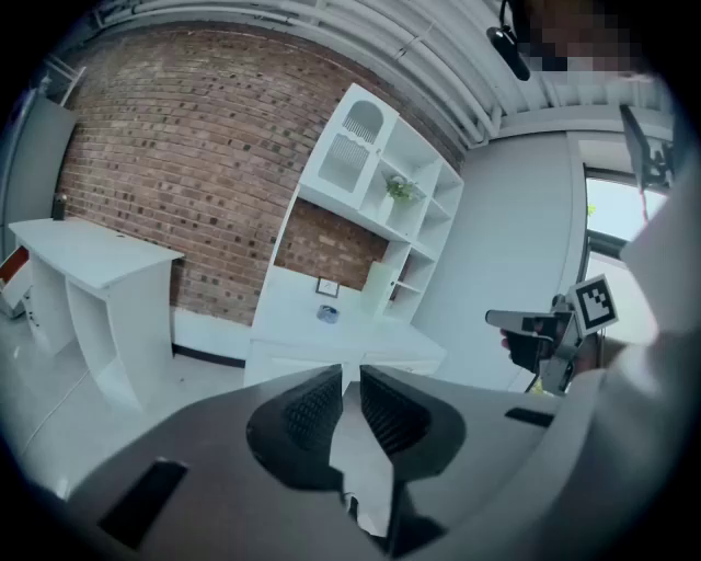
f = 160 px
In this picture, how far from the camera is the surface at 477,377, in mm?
Around 923 millimetres
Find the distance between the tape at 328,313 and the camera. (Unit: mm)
Around 676 millimetres
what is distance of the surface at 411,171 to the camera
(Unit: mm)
Around 1071 millimetres
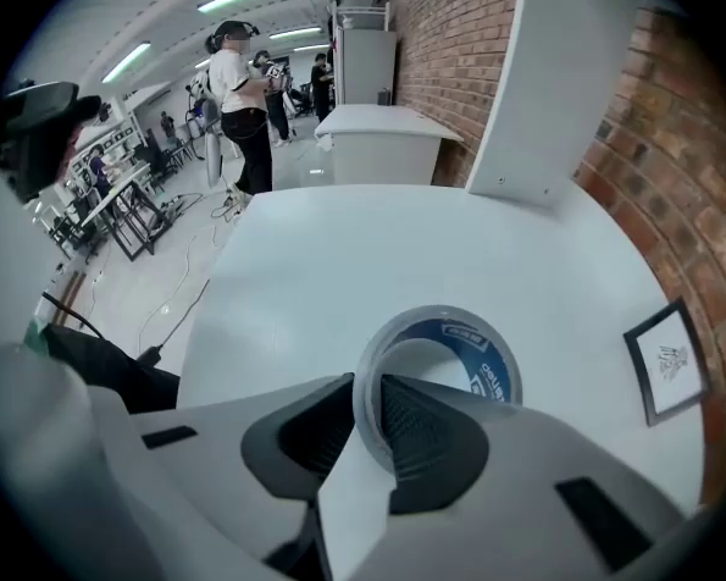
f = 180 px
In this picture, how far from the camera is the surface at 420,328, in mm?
Around 125 millimetres
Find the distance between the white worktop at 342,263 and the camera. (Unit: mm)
Around 198 millimetres
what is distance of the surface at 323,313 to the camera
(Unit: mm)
Around 168 millimetres
